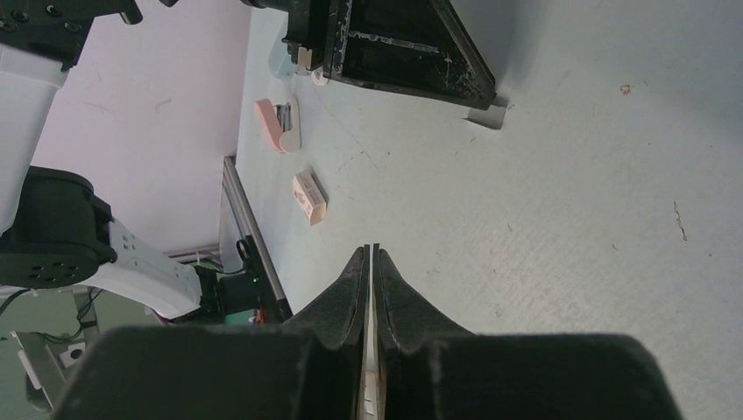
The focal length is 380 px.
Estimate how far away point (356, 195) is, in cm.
35.2
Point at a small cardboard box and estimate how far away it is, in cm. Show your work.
Position in the image: (310, 200)
Edge pixels: (297, 174), (321, 221)
Span in pixels = √((321 - 297)² + (221 - 174)²) = 53 px
True span ≈ 5.9 cm
Distance from the camera = focal length × true span / span in pixels = 380 × 5.9 / 53 = 42.3 cm
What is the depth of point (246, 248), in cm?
66.5
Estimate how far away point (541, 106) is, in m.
0.188
